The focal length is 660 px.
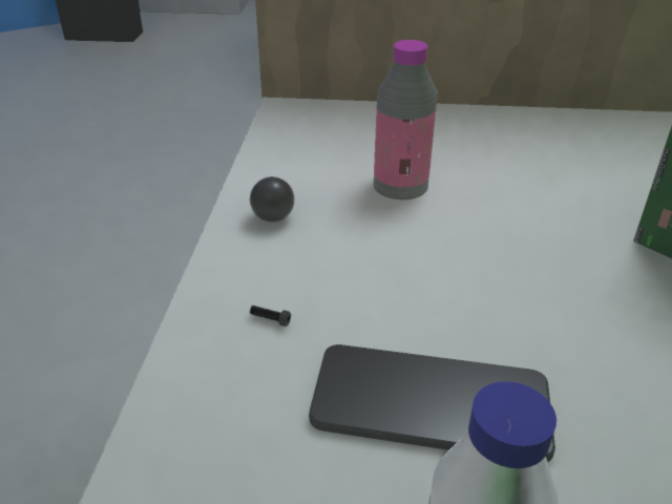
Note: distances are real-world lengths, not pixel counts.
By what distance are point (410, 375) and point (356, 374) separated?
1.47 inches

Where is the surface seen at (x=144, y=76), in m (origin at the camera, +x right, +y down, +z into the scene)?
(-0.761, -0.698, 2.608)

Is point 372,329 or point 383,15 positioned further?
point 383,15

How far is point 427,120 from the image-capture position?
0.622 m

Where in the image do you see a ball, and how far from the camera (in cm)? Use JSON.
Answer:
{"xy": [272, 198], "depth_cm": 60.4}

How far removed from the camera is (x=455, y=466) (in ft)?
0.864

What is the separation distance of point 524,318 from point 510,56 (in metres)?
0.448

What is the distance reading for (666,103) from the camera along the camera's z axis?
34.15 inches

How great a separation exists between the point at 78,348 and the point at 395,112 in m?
1.043

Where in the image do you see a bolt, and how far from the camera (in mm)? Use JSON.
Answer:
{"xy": [272, 315], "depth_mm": 514}

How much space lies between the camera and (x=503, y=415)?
245mm

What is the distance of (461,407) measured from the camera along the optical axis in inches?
17.44

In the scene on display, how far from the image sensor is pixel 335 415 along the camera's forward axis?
437mm

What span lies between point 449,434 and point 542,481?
175 mm

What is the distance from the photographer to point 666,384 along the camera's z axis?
47.2 cm

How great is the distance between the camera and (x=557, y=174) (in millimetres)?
706

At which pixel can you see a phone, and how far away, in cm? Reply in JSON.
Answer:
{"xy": [405, 395], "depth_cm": 45.1}

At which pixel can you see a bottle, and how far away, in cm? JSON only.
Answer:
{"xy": [404, 124], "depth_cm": 61.7}

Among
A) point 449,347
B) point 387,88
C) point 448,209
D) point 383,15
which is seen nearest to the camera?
point 449,347

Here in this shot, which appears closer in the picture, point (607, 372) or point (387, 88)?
point (607, 372)

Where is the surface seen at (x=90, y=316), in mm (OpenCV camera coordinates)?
(-552, 145, 1475)
